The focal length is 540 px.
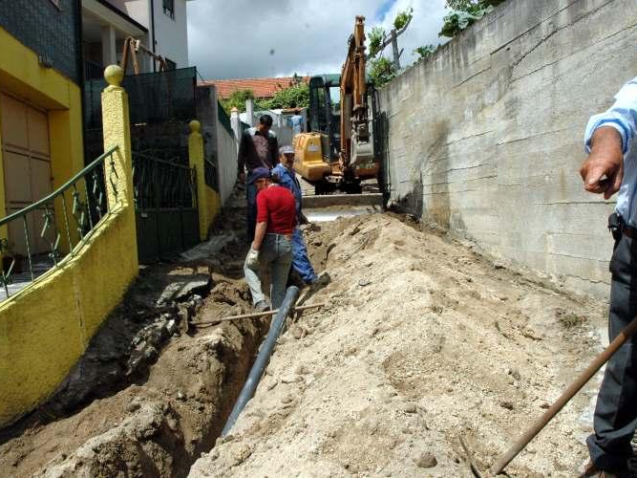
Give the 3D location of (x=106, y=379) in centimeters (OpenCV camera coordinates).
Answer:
(-179, 118, 451)

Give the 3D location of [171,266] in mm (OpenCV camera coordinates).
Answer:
(-1898, 351, 6912)

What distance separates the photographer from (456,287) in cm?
508

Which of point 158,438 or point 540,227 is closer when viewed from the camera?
point 158,438

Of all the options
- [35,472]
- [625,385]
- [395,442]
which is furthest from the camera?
[35,472]

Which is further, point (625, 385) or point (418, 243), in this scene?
point (418, 243)

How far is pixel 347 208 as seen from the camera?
11071mm

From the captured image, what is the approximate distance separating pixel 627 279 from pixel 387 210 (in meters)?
8.25

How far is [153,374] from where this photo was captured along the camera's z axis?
469 cm

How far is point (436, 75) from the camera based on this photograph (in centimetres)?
794

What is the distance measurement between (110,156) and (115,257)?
1131 mm

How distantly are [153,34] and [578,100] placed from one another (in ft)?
56.0

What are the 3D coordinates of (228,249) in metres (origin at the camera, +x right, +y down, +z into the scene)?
(-1.50, 0.18, 8.95)

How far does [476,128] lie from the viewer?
678cm

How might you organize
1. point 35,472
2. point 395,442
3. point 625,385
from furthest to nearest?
1. point 35,472
2. point 395,442
3. point 625,385

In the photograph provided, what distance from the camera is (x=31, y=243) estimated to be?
730 centimetres

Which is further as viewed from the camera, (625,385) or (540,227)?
(540,227)

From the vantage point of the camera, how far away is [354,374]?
3.60 metres

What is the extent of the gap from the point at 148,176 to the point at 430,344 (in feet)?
15.5

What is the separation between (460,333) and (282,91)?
29.3 metres

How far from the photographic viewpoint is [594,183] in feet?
6.37

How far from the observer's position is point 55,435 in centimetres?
389

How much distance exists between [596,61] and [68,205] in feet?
22.9
